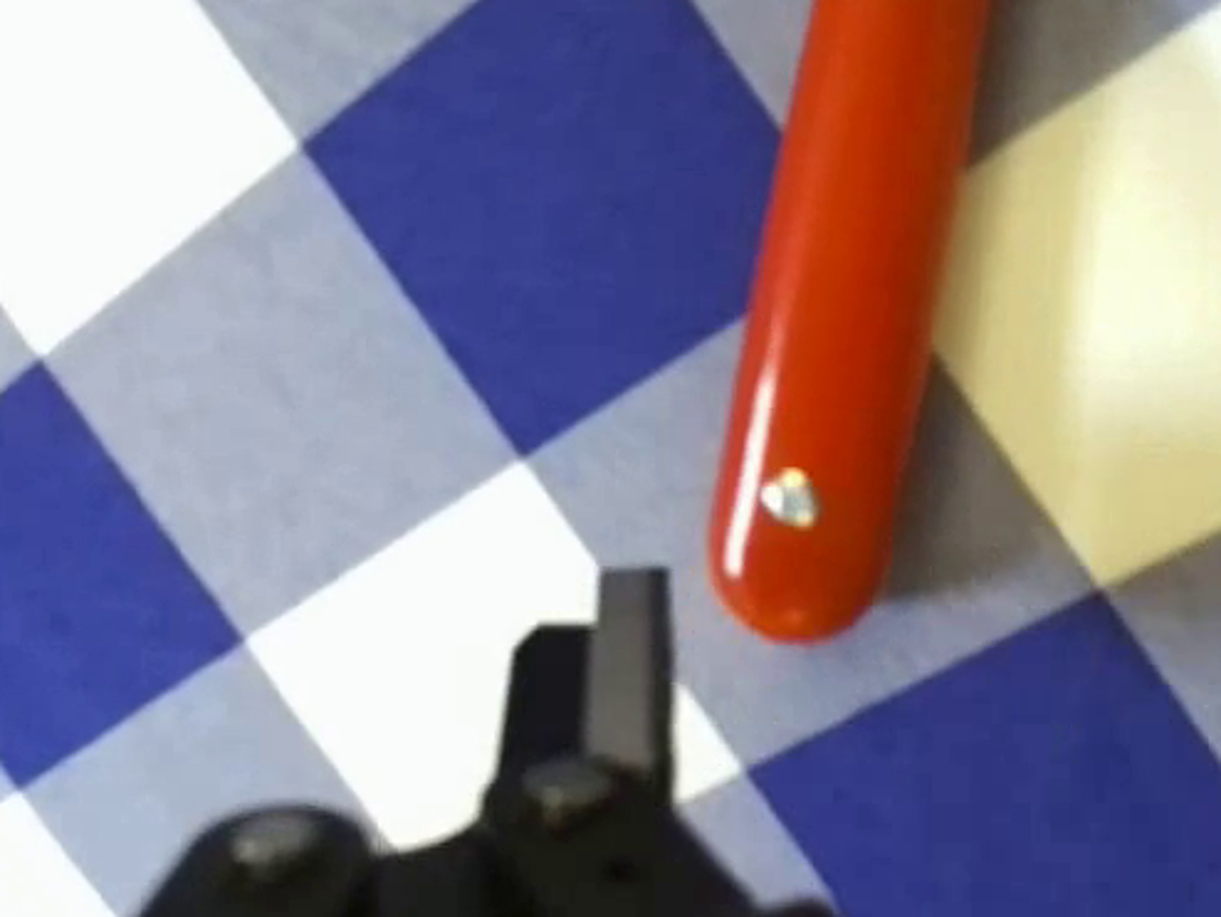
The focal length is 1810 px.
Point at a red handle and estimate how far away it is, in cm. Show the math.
Location: (866, 147)
Edges: (783, 148), (958, 180)
Apparent span = √((958 − 783)² + (180 − 148)²) = 178 px
Real span ≈ 1.6 cm
Distance from the camera = focal length × real span ÷ apparent span = 1810 × 1.6 ÷ 178 = 16.3 cm
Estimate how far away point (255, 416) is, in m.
0.206
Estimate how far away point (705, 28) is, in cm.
17.4
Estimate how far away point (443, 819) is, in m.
0.215
